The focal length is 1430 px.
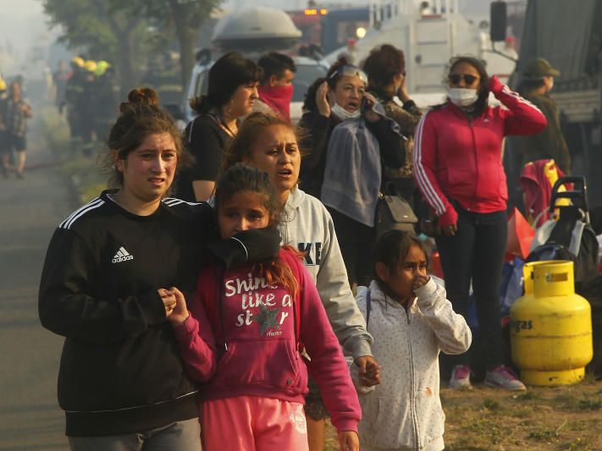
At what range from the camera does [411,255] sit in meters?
5.04

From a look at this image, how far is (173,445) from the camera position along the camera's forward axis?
12.8 feet

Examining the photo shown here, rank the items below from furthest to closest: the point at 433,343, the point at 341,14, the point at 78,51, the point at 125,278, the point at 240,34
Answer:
the point at 78,51 → the point at 341,14 → the point at 240,34 → the point at 433,343 → the point at 125,278

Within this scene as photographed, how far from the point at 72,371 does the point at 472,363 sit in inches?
179

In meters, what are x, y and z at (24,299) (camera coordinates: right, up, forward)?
(-2.34, -0.63, 12.11)

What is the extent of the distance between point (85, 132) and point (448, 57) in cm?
878

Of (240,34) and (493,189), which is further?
(240,34)

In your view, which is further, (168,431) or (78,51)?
(78,51)

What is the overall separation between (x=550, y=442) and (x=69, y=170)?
60.9ft

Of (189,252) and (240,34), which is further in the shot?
(240,34)

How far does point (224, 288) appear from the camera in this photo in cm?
400

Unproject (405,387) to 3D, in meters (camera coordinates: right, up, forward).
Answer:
(0.36, -0.56, 4.96)

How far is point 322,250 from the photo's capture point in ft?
15.6

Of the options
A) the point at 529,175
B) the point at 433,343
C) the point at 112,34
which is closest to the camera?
the point at 433,343

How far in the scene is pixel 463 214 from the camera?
7746 mm

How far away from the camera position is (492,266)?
788 centimetres

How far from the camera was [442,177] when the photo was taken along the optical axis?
7.81 m

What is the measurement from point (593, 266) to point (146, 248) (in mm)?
5208

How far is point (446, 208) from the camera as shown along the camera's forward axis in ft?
25.0

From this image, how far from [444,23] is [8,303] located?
11894 mm

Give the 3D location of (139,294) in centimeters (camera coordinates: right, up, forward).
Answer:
(-44, -19, 390)

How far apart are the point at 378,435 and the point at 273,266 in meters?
1.13

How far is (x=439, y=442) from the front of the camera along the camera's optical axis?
16.4 feet
